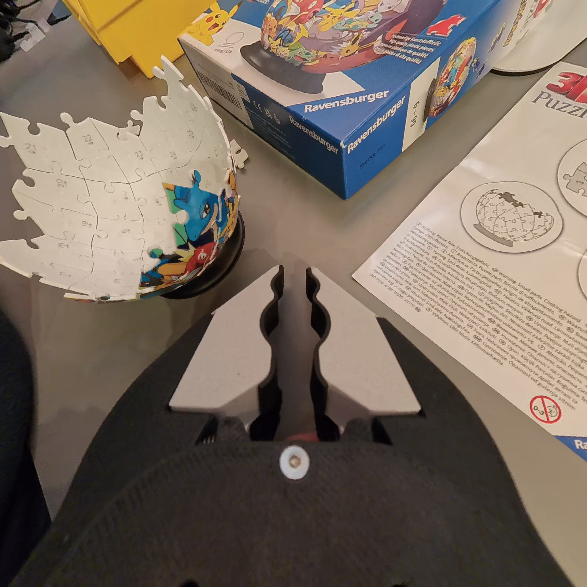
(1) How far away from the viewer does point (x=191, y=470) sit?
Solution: 48 mm
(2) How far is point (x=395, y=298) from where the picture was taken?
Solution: 147 mm
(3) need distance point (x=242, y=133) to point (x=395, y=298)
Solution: 193 mm
